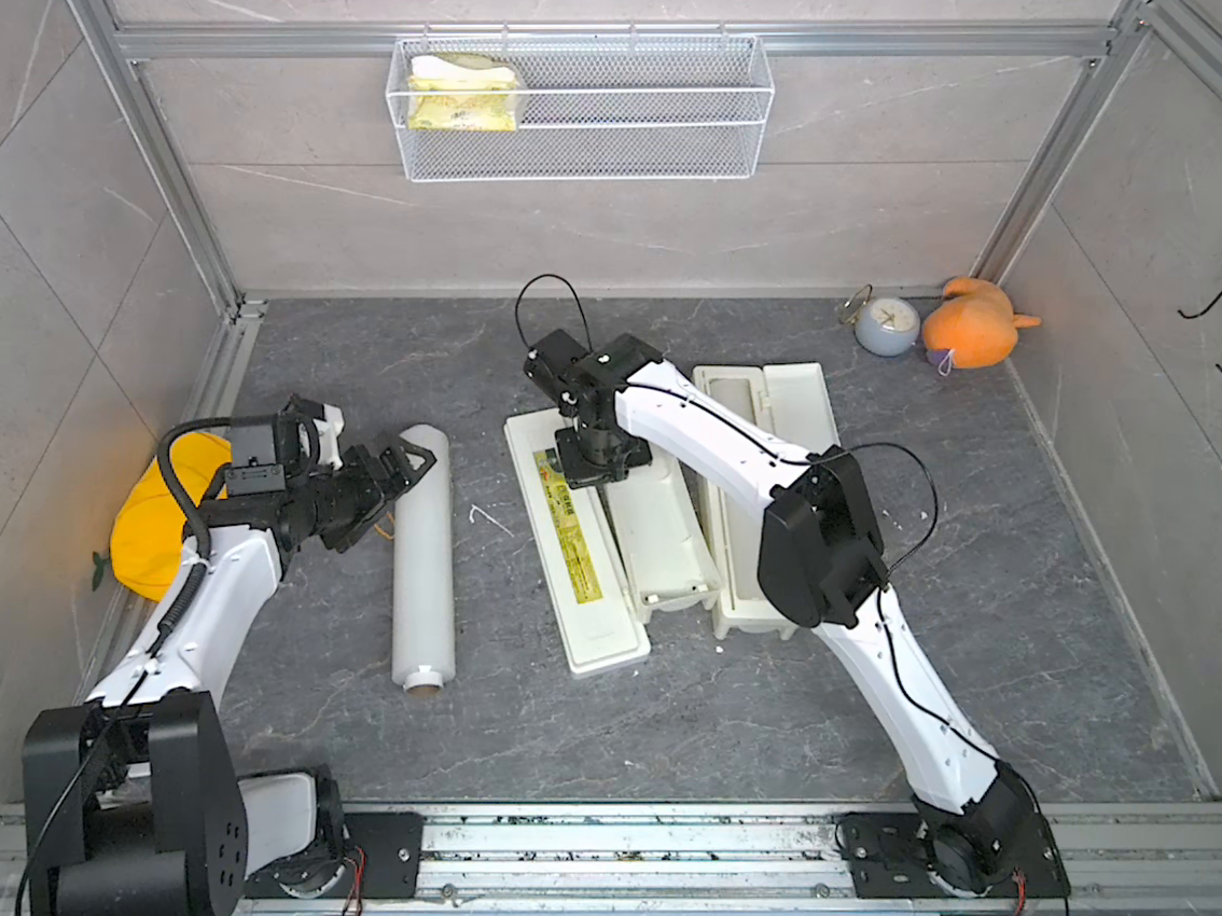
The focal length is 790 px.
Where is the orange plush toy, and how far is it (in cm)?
(975, 320), 109.3 cm
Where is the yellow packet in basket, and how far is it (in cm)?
(446, 92), 88.5 cm
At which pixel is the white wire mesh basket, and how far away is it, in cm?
(505, 107), 88.4 cm
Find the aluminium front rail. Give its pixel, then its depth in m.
(478, 857), 0.763 m
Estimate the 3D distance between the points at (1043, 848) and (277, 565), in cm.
76.3
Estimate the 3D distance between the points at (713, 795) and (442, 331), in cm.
71.0
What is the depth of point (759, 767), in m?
0.806
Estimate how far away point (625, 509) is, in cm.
95.0
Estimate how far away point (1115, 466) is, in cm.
98.4
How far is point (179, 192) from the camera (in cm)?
108.4
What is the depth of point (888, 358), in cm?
114.8
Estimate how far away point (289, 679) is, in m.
0.862
